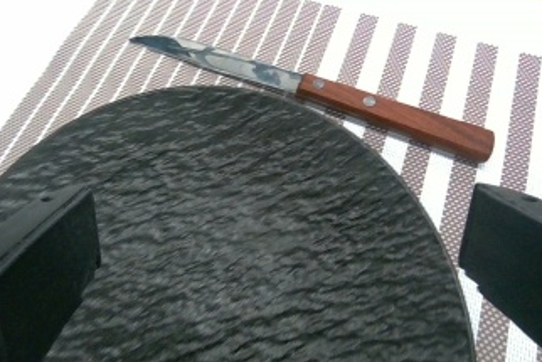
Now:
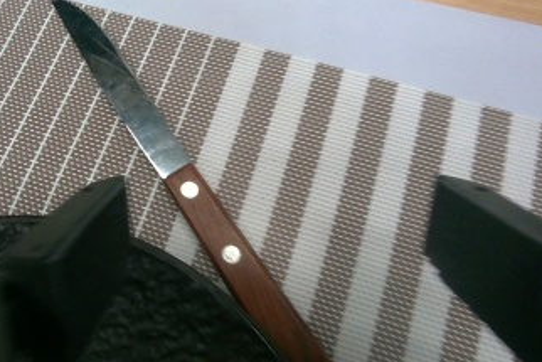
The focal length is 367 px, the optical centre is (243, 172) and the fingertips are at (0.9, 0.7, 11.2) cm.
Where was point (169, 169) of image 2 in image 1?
[296, 80]
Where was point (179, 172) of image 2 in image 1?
[305, 79]
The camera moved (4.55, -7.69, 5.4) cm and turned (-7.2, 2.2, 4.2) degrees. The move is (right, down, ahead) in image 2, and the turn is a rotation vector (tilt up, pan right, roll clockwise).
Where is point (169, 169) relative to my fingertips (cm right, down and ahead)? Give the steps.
In image 1: (296, 80)
Lens distortion: small
Without the rotation = (296, 80) rotated by (7.2, -2.2, -4.2) degrees = (275, 26)
Disparity in y = 26 − 169 = -143 px
Pixels from centre = 26 − 172 = -146 px
Depth = (focal length × move down − pixels from centre × move ahead) ÷ disparity = (367 × (-7.69) − (-146) × 5.4) ÷ (-143) = (-2822.23 − (-788.4)) ÷ (-143) = -2033.83 ÷ (-143) = 14.2 cm
Right of the camera = (x − centre x) × depth ÷ focal length = (169 − 243) × 14.2 ÷ 367 = -2.9 cm
Down from the camera = (y − centre y) × depth ÷ focal length = (169 − 172) × 14.2 ÷ 367 = -0.1 cm
Offset = (right, down, depth) − fingertips = (-2.9, -0.1, 14.2) − (0.9, 0.7, 11.2) = (-3.8, -0.8, 3.0) cm
Is that point where the fingertips would close? no
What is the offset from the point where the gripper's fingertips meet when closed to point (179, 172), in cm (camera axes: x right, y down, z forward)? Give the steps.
In image 1: (305, 79)
Lens distortion: small
Without the rotation = (305, 79) rotated by (7.2, -2.2, -4.2) degrees = (284, 25)
Disparity in y = 25 − 172 = -147 px
Pixels from centre = 25 − 172 = -147 px
Depth = (focal length × move down − pixels from centre × move ahead) ÷ disparity = (367 × (-7.69) − (-147) × 5.4) ÷ (-147) = (-2822.23 − (-793.8)) ÷ (-147) = -2028.43 ÷ (-147) = 13.8 cm
Right of the camera = (x − centre x) × depth ÷ focal length = (179 − 243) × 13.8 ÷ 367 = -2.4 cm
Down from the camera = (y − centre y) × depth ÷ focal length = (172 − 172) × 13.8 ÷ 367 = 0.0 cm
Offset = (right, down, depth) − fingertips = (-2.4, 0.0, 13.8) − (0.9, 0.7, 11.2) = (-3.3, -0.7, 2.6) cm
Is that point where the fingertips would close? no
